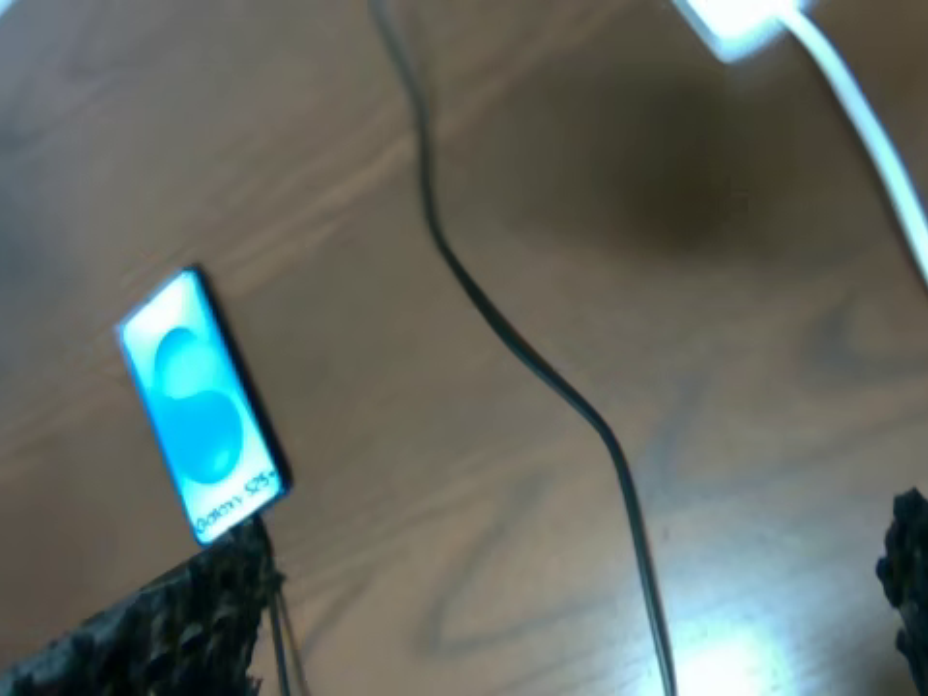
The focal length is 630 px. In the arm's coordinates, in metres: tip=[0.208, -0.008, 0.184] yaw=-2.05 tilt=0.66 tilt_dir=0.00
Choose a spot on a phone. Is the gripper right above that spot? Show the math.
Phone: at (198, 395)
Going straight down, the gripper lands at: (699, 487)
Error right in the picture ~ -0.292 m
Error up in the picture ~ 0.046 m
Picture right, in the arm's axes = (cos(yaw), sin(yaw)) = (cos(-2.05), sin(-2.05)) = (-0.461, -0.887)
Picture up, in the arm's axes = (-sin(yaw), cos(yaw)) = (0.887, -0.461)
Move = error right * picture right + error up * picture up = -0.292 * (-0.461, -0.887) + 0.046 * (0.887, -0.461) = (0.175, 0.238) m
New position = tip + move = (0.208, -0.008) + (0.175, 0.238) = (0.383, 0.230) m
Length of the move = sqrt(0.175**2 + 0.238**2) = 0.295 m
Lined up (within 0.02 m)? 0.295 >= 0.02, so no
